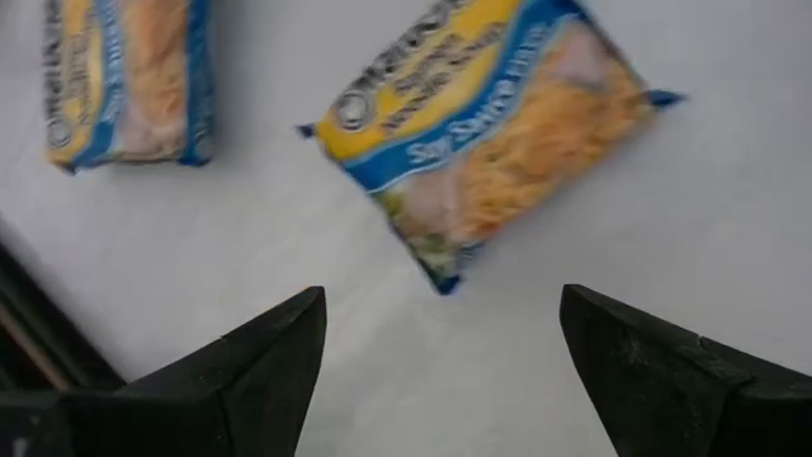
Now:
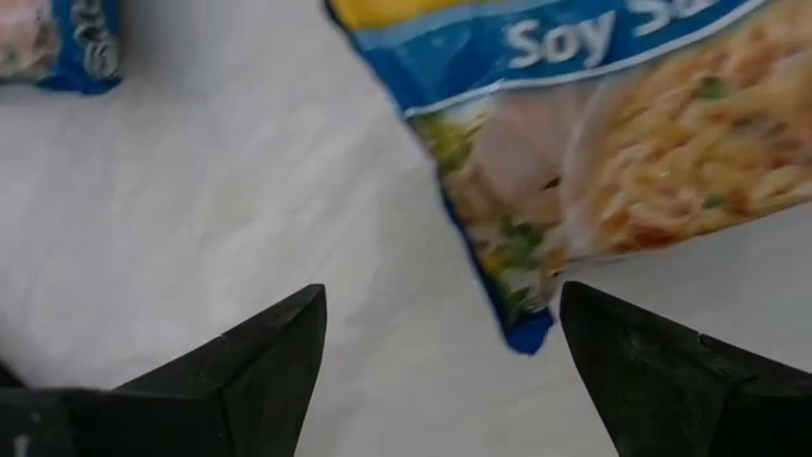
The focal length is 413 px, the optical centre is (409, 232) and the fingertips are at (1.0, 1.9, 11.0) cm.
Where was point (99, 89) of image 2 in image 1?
[200, 165]
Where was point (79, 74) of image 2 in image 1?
[191, 157]
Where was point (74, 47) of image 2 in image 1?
[192, 143]
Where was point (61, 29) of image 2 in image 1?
[189, 135]
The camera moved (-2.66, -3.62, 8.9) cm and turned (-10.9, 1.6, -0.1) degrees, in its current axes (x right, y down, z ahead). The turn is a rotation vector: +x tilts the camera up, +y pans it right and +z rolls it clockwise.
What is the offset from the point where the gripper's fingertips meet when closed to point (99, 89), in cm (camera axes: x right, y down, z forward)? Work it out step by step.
Match in image 1: (200, 165)
Lens distortion: small
Without the rotation = (200, 165) rotated by (10.9, -1.6, 0.1) degrees = (174, 79)
Disparity in x = 174 − 99 = 75 px
Pixels from centre = 174 − 409 = -235 px
Depth = (focal length × move right − pixels from centre × move ahead) / disparity = (413 × (-2.66) − (-235) × 8.9) / 75 = (-1098.58 − (-2091.5)) / 75 = 992.92 / 75 = 13.2 cm
Right of the camera ≈ -10.1 cm
Down from the camera ≈ -4.6 cm
From the fingertips = (right, down, depth) − fingertips = (-10.1, -4.6, 13.2) − (1.0, 1.9, 11.0) = (-11.1, -6.5, 2.2) cm
Between the fingers? no
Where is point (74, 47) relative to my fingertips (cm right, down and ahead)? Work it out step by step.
Match in image 1: (192, 143)
Lens distortion: small
Without the rotation = (192, 143) rotated by (10.9, -1.6, 0.1) degrees = (163, 54)
Disparity in x = 163 − 74 = 89 px
Pixels from centre = 163 − 409 = -246 px
Depth = (focal length × move right − pixels from centre × move ahead) / disparity = (413 × (-2.66) − (-246) × 8.9) / 89 = (-1098.58 − (-2189.4)) / 89 = 1090.82 / 89 = 12.3 cm
Right of the camera ≈ -10.2 cm
Down from the camera ≈ -5.5 cm
From the fingertips = (right, down, depth) − fingertips = (-10.2, -5.5, 12.3) − (1.0, 1.9, 11.0) = (-11.2, -7.4, 1.3) cm
Between the fingers? no
